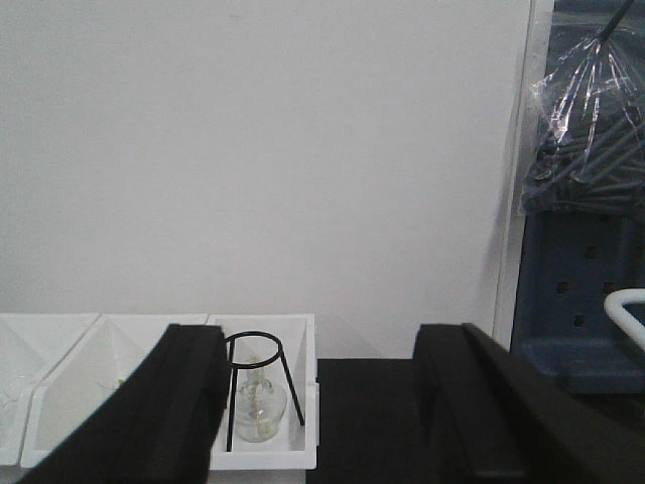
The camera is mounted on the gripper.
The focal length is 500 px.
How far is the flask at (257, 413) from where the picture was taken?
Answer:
62.2 centimetres.
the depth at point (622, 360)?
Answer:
74.0 centimetres.
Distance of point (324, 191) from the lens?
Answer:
74.9 centimetres.
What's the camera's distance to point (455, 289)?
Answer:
79.5 centimetres.
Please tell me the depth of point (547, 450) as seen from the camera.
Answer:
7.3 centimetres.
